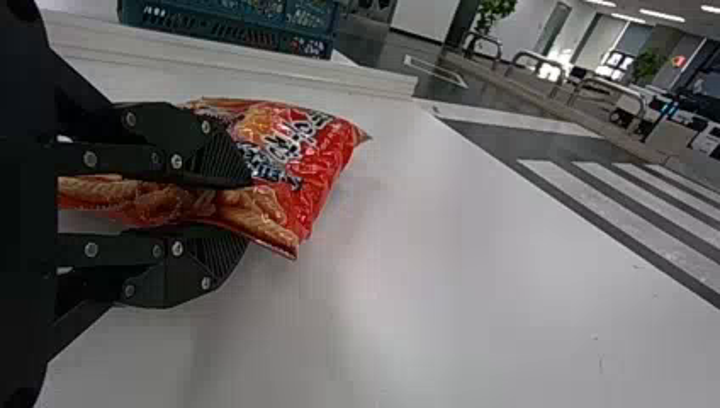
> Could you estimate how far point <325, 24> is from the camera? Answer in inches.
23.7 inches
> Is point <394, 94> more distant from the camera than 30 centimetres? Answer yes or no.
yes
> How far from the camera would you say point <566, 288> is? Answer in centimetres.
30.5 centimetres
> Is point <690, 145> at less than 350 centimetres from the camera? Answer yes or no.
no
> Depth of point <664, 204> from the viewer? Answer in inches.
137.4 inches
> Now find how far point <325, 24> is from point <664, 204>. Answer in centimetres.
412.2 centimetres
